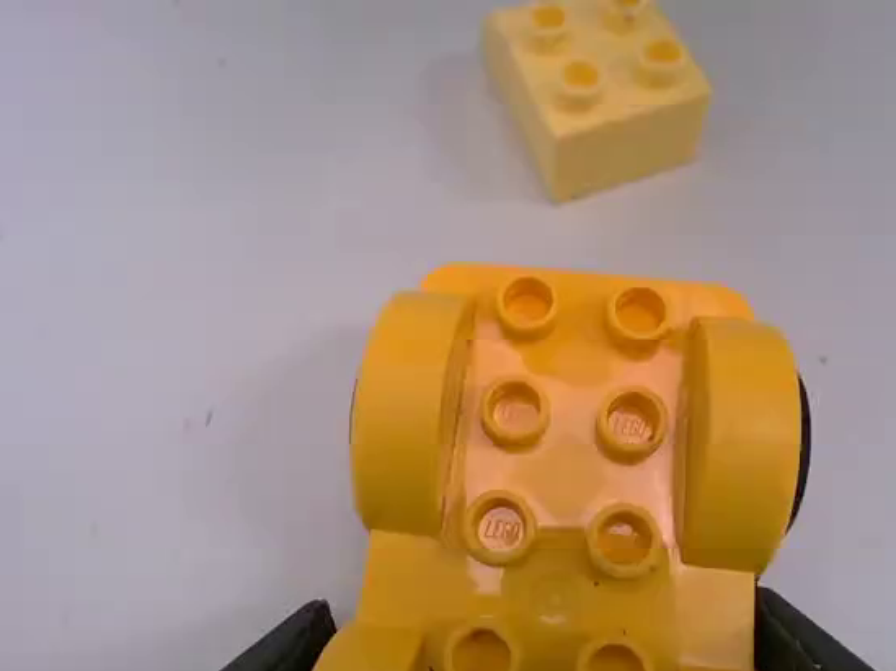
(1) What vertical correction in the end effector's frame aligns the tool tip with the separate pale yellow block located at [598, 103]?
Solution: The up/down move of the end effector in its own frame that lines it up with the separate pale yellow block located at [598, 103] is 7.0 cm up.
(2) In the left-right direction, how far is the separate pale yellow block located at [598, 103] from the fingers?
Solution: Roughly 1.1 cm to the right for the separate pale yellow block located at [598, 103].
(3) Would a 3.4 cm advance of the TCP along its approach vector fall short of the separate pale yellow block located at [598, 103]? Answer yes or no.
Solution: yes
